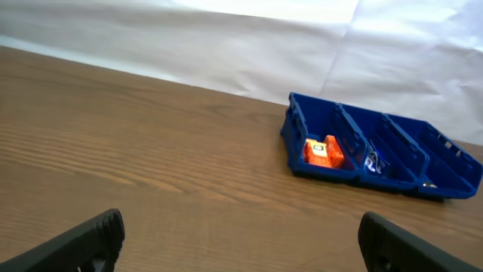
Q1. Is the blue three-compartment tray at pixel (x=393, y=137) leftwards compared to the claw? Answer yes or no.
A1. no

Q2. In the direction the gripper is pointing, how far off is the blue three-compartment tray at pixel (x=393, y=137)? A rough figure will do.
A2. About 0.34 meters, forward only.

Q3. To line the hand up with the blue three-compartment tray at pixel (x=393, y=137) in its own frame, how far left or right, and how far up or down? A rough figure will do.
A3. It's 0.26 meters right and 0.12 meters down in the gripper's frame.

